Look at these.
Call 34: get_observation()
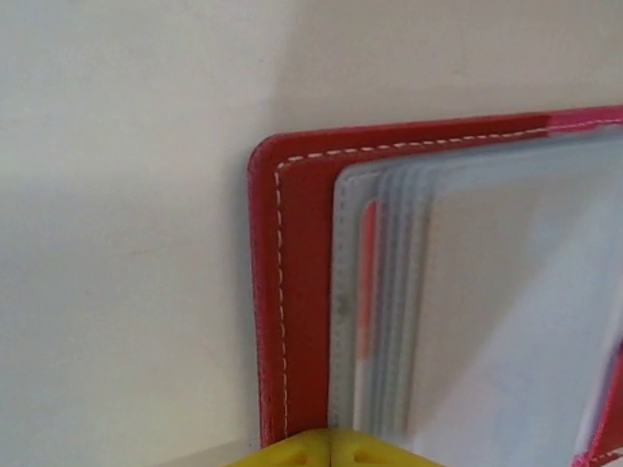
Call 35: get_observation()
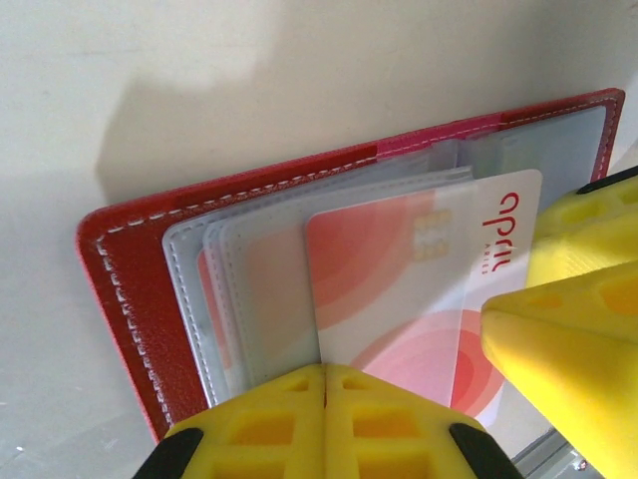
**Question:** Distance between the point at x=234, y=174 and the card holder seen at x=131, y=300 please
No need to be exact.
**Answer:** ~3 centimetres

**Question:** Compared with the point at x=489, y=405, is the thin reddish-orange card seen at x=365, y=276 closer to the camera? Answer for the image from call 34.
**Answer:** Yes

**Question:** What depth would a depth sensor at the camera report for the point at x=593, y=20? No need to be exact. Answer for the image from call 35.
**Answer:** Approximately 11 centimetres.

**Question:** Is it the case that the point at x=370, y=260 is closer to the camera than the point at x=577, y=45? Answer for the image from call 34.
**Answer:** Yes

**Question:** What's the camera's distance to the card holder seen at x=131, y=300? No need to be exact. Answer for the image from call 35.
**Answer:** I'd say 7 centimetres.

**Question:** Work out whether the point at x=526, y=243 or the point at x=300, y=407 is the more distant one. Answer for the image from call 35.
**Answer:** the point at x=526, y=243

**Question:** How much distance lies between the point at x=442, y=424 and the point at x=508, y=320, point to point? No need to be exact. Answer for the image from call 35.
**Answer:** Estimated: 3 centimetres.

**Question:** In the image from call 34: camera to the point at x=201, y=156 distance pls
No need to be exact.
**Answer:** Somewhere near 7 centimetres.

